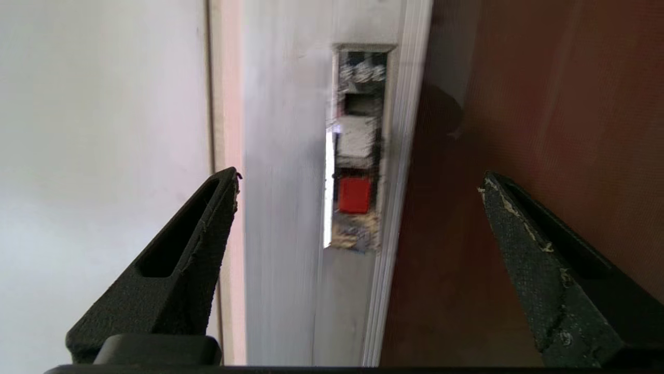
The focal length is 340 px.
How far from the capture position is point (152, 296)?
7.0cm

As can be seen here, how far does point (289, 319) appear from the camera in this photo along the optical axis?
170 mm

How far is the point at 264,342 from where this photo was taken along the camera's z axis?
169 millimetres

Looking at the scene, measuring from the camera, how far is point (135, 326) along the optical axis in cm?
6.5
